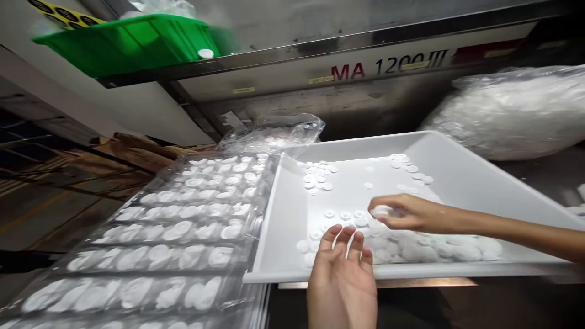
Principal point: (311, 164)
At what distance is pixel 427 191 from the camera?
373mm

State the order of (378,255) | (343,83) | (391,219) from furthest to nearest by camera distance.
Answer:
(343,83) > (378,255) > (391,219)

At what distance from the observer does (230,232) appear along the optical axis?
253 mm

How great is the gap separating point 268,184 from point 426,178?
41.2 centimetres

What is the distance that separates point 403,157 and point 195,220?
0.586 meters

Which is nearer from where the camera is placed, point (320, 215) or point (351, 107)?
point (320, 215)

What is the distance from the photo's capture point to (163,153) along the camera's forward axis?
3.847ft

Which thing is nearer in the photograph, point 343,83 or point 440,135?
point 440,135

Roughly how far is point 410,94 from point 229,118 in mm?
634

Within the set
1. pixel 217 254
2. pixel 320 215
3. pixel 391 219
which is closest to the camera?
pixel 391 219

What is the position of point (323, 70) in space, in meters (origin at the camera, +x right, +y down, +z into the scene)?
(0.036, -0.374, 0.441)

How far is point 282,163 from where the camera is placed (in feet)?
1.449

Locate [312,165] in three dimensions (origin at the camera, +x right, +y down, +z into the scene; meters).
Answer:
(0.005, 0.005, 0.506)

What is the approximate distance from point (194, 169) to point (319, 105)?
1.549 ft

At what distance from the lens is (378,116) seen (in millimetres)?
574

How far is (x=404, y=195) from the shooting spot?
0.214 meters

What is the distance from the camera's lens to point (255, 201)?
1.000 ft

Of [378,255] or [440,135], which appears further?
[440,135]

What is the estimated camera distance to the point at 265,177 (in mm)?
360

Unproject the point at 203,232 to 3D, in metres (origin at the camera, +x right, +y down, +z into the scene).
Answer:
(-0.188, 0.158, 0.255)

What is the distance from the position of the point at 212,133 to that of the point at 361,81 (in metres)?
0.601

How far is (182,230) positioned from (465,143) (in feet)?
2.275

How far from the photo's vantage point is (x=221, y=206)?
0.296 meters
